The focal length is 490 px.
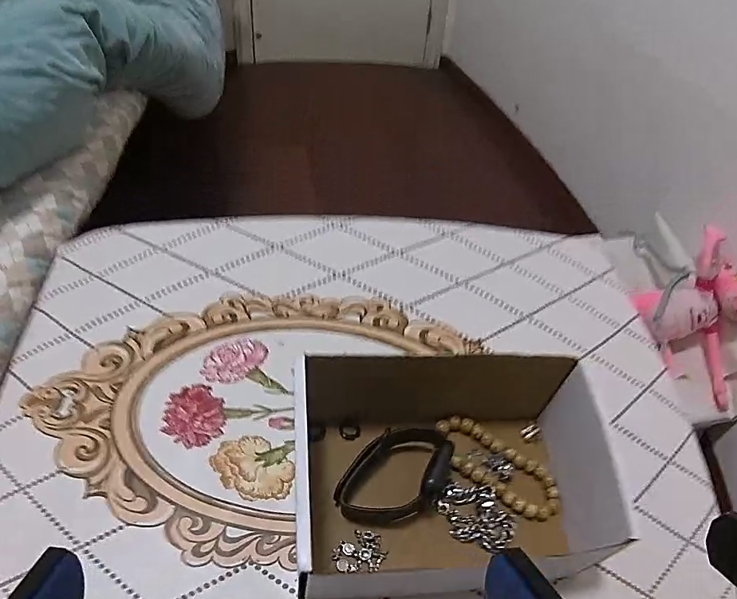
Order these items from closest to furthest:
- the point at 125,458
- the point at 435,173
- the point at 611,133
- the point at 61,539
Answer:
the point at 61,539 → the point at 125,458 → the point at 611,133 → the point at 435,173

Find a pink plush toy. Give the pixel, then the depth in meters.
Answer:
(692, 313), 0.755 meters

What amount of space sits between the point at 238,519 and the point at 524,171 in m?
1.578

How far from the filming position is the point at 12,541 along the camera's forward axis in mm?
217

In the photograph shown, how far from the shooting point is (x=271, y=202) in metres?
1.267

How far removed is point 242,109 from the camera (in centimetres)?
168.6

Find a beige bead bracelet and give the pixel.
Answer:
(509,461)

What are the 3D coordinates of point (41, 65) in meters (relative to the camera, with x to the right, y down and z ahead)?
(-0.337, -0.288, 0.414)

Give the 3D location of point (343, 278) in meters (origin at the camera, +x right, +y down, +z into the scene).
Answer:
(-0.021, -0.017, 0.414)

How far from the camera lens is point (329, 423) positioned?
31.0cm

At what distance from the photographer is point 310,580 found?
0.192m

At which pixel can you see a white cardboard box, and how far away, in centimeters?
(593, 457), 26.4 centimeters

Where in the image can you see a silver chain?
(477, 521)

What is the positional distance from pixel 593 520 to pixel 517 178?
1.440m

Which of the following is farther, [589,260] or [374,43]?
[374,43]

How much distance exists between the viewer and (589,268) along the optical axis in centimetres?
48.4

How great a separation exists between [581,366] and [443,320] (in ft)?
0.434

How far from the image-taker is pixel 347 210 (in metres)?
1.275

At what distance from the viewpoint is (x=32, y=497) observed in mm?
242

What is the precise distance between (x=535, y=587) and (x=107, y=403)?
1.010 feet

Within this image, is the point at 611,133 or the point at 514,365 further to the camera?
the point at 611,133

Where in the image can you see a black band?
(393, 474)
